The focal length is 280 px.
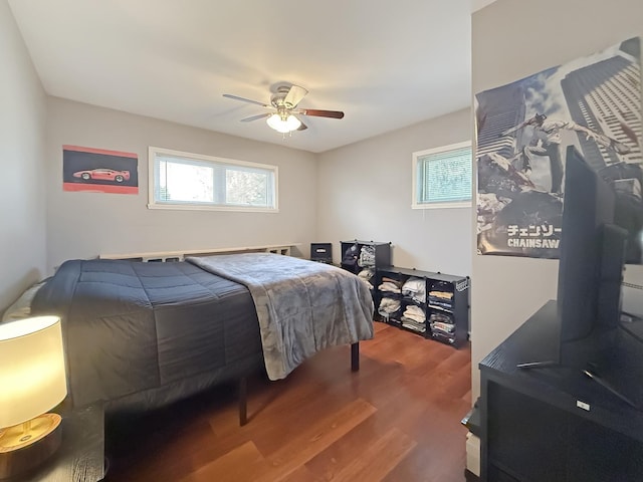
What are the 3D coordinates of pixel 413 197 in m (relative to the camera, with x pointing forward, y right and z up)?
(3.53, 1.15, 0.55)

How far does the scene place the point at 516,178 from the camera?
1.45m

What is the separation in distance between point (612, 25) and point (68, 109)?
4.14 meters

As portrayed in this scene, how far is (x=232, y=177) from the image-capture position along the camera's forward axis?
401cm

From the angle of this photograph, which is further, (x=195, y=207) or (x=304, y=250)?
(x=304, y=250)

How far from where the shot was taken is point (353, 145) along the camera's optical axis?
4.29m

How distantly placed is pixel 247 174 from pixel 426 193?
2.51 metres

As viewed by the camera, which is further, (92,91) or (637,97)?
(92,91)

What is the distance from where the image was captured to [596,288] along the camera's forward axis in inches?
34.0

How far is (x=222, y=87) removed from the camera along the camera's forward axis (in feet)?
8.35

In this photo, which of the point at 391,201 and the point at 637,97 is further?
the point at 391,201

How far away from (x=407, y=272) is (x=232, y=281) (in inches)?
86.2

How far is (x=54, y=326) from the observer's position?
0.95 m

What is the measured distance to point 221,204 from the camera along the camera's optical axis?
391 centimetres

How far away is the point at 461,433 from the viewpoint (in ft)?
5.44

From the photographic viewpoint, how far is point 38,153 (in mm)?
2424

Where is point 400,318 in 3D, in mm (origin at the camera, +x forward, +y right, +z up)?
(3395, 948, -936)

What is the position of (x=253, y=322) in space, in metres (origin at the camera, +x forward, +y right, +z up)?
(1.74, -0.42, -0.51)

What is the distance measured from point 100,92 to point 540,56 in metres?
3.46

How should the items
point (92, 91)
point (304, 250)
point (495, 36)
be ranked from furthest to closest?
point (304, 250), point (92, 91), point (495, 36)

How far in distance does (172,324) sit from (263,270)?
0.95 m

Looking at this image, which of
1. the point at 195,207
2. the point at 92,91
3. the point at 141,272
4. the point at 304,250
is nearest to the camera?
the point at 141,272

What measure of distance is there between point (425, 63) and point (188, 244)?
10.5 feet
